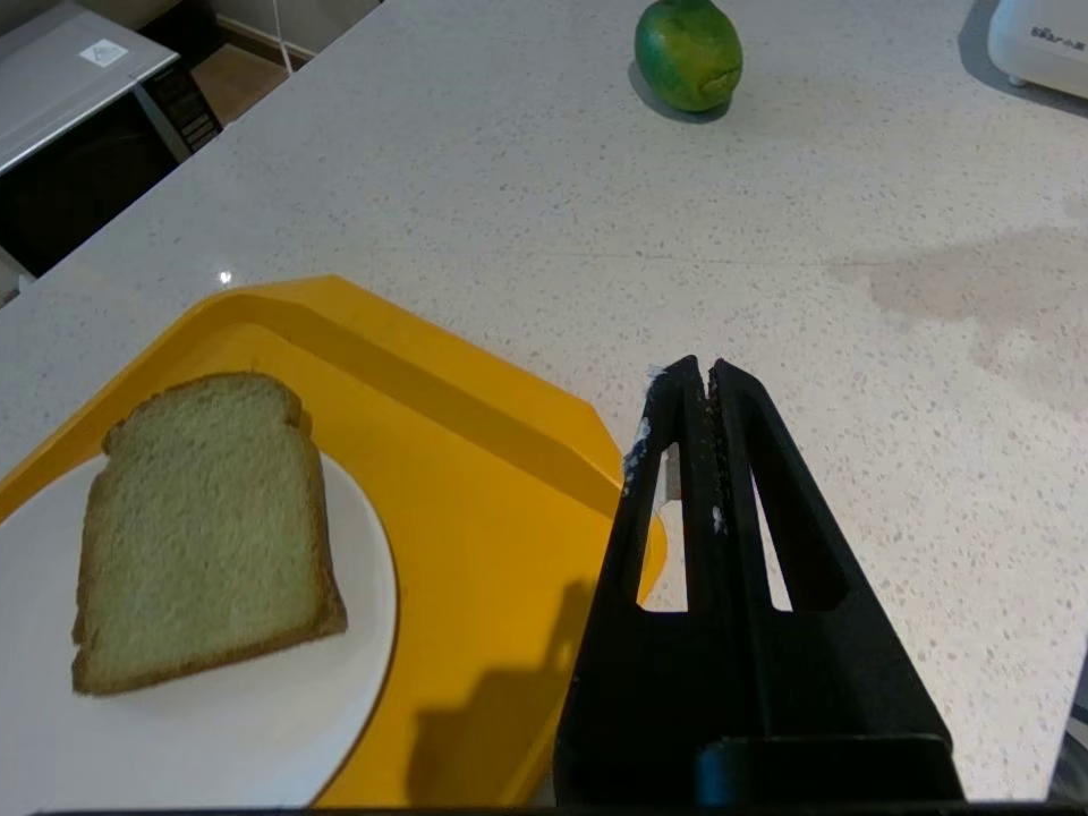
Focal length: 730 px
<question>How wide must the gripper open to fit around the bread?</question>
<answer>About 11.0cm, judging by the image.</answer>
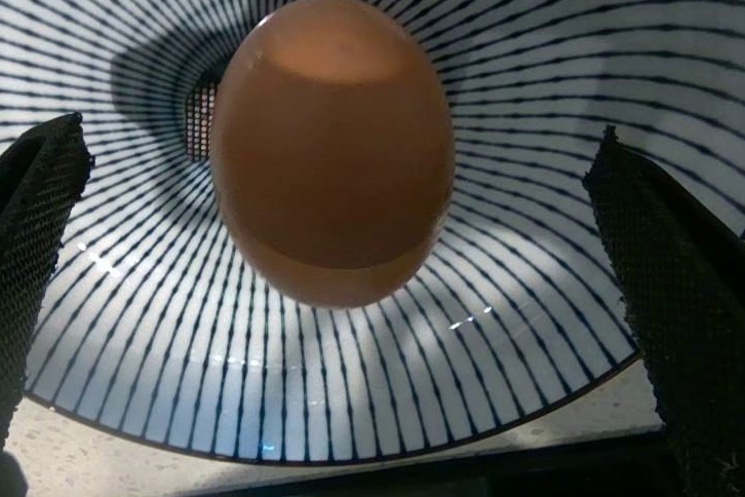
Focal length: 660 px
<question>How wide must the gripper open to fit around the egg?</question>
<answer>About 4.1cm, judging by the image.</answer>
